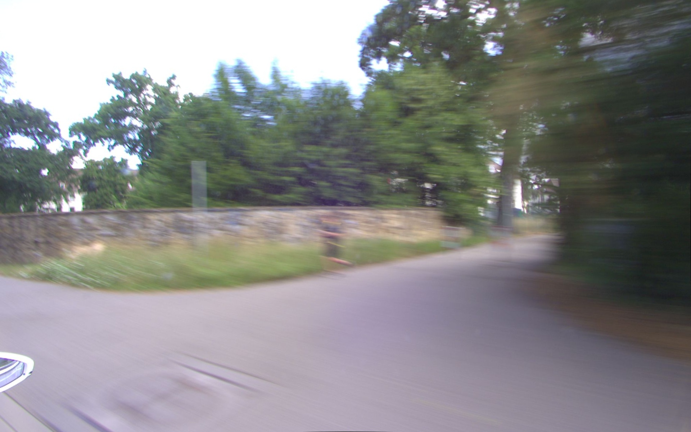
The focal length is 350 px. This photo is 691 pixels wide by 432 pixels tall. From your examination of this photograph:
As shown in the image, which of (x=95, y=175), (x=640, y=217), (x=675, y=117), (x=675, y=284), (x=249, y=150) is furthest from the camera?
(x=95, y=175)

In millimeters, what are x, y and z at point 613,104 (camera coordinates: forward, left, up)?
(3643, -2753, 1166)

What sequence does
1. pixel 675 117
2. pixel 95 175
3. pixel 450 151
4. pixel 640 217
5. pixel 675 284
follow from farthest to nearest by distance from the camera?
pixel 95 175 → pixel 450 151 → pixel 640 217 → pixel 675 284 → pixel 675 117

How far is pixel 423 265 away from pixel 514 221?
19.8 m

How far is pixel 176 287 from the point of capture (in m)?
7.68

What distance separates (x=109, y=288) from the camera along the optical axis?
7.87 metres

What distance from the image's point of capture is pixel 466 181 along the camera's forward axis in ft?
57.2

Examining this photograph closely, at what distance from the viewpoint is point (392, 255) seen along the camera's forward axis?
11.6 m

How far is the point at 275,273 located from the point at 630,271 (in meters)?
6.67

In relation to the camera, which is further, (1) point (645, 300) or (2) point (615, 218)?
(2) point (615, 218)

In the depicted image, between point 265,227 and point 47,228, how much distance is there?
26.6ft

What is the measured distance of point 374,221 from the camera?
15.0m

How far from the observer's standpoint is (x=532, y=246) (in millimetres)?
15034

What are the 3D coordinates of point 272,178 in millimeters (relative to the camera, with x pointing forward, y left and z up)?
(14217, 2954, 1723)

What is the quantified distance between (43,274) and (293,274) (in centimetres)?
734

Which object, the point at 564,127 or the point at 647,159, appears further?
the point at 564,127

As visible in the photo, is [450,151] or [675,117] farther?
[450,151]

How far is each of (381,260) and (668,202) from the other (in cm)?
768

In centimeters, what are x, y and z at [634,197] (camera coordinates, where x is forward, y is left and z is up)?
(387, -316, 26)

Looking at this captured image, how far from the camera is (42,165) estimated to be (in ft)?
129

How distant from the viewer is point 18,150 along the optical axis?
38.7 m

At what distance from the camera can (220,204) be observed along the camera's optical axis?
1404 cm

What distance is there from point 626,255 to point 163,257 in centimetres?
939
